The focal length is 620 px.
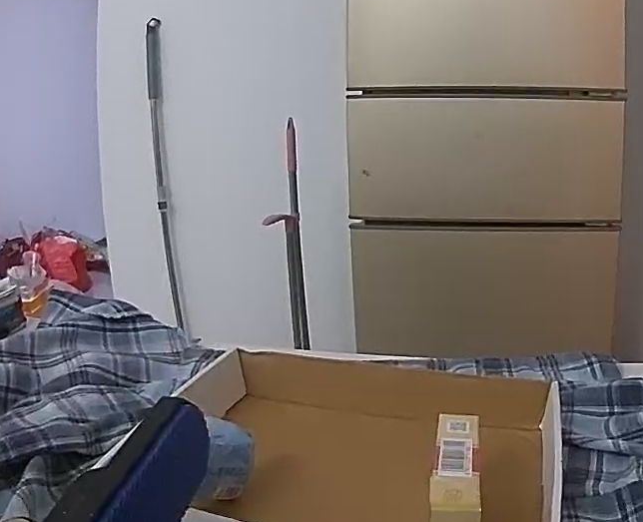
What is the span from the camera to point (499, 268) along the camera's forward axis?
113.2 centimetres

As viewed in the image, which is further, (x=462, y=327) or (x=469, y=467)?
(x=462, y=327)

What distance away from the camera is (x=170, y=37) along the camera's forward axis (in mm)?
1722

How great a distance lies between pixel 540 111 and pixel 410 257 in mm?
370

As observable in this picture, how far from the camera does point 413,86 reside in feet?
3.571

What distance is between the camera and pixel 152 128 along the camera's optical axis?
180.5 centimetres

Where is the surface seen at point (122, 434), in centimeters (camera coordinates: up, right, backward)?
(-12.4, -14.9, -41.9)

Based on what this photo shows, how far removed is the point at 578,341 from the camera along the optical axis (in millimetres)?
1126

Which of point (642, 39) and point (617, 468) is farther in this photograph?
point (642, 39)

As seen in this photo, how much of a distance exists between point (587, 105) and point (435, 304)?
482mm

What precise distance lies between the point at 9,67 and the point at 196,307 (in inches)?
78.79

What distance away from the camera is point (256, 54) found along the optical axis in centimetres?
166.8

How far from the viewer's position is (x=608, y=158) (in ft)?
3.370

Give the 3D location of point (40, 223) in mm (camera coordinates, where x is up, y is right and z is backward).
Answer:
(190, -1633, -3267)

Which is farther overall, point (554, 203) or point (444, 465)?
point (554, 203)

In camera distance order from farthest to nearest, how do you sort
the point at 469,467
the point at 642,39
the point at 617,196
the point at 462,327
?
the point at 642,39 > the point at 462,327 > the point at 617,196 > the point at 469,467

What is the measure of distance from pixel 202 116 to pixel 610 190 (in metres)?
1.181

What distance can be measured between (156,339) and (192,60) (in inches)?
53.13

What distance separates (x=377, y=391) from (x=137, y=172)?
1599mm

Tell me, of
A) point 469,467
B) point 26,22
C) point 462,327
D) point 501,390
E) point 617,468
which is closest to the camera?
point 469,467

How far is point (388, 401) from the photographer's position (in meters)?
0.434

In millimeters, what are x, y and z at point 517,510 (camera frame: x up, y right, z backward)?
(-147, 107, -322)

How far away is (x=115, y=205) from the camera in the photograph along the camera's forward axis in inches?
75.30
